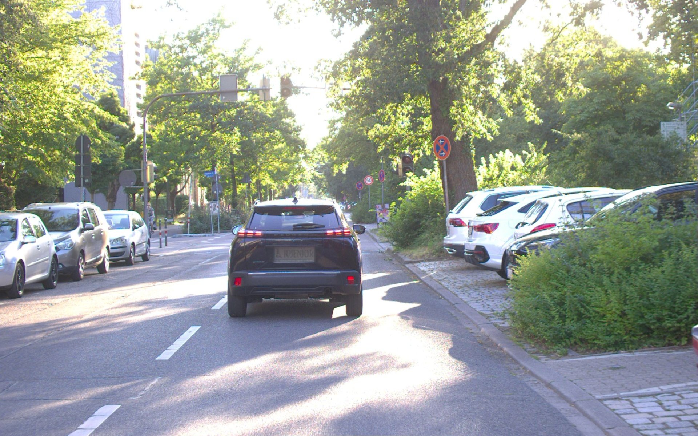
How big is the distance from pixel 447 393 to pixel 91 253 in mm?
17445

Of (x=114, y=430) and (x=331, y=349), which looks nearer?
(x=114, y=430)

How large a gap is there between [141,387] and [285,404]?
161 cm

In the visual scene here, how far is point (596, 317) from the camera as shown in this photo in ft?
42.0

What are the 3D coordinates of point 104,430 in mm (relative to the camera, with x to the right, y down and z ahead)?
(-1621, 1444, 8352)

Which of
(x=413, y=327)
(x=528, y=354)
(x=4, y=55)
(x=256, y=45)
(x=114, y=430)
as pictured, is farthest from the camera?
(x=256, y=45)

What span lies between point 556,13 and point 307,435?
20464 mm

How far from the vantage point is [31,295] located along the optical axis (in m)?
21.2

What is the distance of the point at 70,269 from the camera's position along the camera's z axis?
25780 mm

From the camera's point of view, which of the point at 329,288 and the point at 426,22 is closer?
the point at 329,288

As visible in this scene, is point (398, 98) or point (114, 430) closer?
point (114, 430)

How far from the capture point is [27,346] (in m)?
13.7

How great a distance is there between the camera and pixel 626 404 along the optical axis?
9221 millimetres

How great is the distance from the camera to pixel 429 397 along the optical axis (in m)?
9.83

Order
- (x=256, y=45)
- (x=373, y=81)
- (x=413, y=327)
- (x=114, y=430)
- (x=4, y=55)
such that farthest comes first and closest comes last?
(x=256, y=45)
(x=373, y=81)
(x=4, y=55)
(x=413, y=327)
(x=114, y=430)

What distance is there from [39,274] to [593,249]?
11.3 m

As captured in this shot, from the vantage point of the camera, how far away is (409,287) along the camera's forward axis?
2202 cm

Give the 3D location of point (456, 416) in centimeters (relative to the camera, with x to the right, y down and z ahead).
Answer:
(78, 143, 883)

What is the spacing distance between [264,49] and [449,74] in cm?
4654

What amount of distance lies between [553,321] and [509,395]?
10.6 feet

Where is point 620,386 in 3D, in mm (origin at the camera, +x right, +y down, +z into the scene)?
(2228, 1396, 10157)

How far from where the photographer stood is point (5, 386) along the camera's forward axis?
1049 cm

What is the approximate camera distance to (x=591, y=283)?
13.1m
